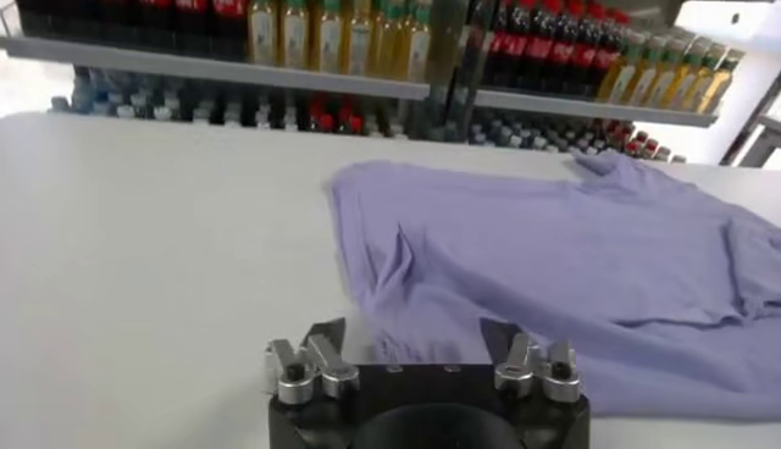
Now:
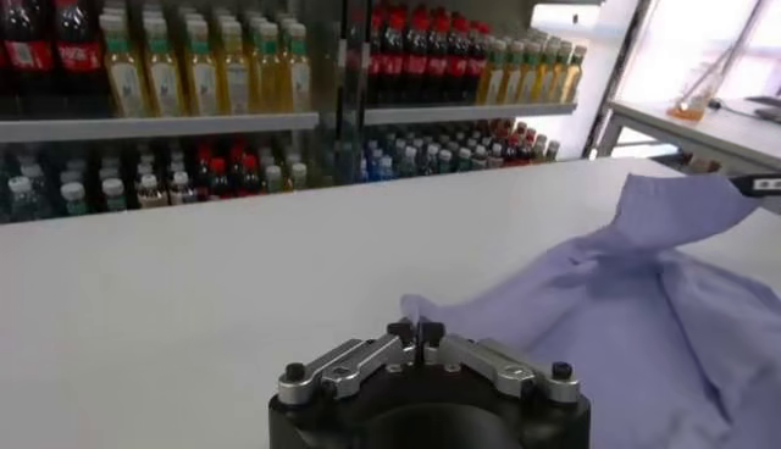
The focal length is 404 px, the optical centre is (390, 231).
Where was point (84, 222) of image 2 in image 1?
[213, 130]
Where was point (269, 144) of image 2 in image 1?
[375, 112]
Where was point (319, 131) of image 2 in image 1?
[427, 104]
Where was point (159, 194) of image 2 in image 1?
hidden
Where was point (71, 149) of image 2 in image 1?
[205, 90]
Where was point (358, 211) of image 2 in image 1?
[463, 167]
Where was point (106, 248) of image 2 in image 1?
[228, 153]
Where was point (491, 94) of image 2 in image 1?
[615, 92]
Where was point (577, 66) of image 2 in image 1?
[728, 72]
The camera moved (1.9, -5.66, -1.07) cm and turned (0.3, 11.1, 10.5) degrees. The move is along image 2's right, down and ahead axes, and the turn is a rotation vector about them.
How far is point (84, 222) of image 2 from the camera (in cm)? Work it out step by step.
In image 1: (213, 130)
Lens distortion: small
Without the rotation = (213, 130) rotated by (-0.3, -11.1, -10.5) degrees = (92, 166)
Shift in y = 166 − 222 = -56 px
Pixels from centre = 166 − 231 = -65 px
Depth = (focal length × move down − pixels from centre × move ahead) / shift = (404 × (-5.66) − (-65) × (-1.07)) / (-56) = (-2286.64 − 69.55) / (-56) = -2356.19 / (-56) = 42.1 cm
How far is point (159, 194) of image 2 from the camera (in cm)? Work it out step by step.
In image 1: hidden, so can't triangulate
Estimated depth ≈ 93.8 cm
